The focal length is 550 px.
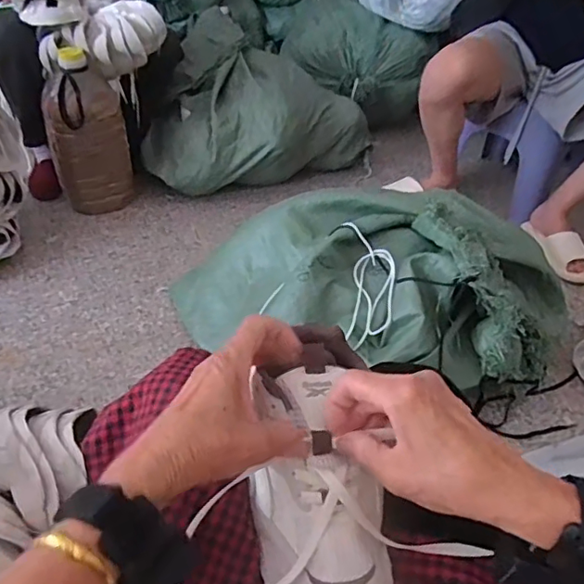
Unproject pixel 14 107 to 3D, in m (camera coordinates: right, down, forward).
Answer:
(-0.746, -0.497, 1.471)

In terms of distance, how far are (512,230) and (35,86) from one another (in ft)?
3.88

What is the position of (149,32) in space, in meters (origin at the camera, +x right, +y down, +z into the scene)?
(-0.341, -0.621, 1.314)

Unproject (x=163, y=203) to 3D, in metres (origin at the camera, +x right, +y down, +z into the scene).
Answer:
(-0.365, -0.252, 1.558)

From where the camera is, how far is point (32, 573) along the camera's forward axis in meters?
0.27

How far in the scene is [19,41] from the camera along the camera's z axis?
51.64 inches

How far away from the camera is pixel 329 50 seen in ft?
6.36

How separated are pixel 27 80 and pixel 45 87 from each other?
0.08 m

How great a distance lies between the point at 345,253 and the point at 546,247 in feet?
2.31

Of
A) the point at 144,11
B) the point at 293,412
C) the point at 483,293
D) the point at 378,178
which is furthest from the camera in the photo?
the point at 378,178

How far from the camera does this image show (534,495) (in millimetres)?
319

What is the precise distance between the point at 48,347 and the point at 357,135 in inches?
44.63

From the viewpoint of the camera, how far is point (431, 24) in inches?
73.37

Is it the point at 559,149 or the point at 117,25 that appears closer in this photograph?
the point at 117,25

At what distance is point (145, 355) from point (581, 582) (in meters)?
0.90

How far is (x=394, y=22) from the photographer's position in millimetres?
1924

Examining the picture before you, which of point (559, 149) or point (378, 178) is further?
point (378, 178)

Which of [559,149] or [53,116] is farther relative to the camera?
[559,149]

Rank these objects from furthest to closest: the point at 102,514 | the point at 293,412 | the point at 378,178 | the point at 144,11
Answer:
the point at 378,178
the point at 144,11
the point at 293,412
the point at 102,514

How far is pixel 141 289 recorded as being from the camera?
4.132ft

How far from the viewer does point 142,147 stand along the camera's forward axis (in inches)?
63.61

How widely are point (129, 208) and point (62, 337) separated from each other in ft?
1.73

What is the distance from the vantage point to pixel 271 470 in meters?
0.42
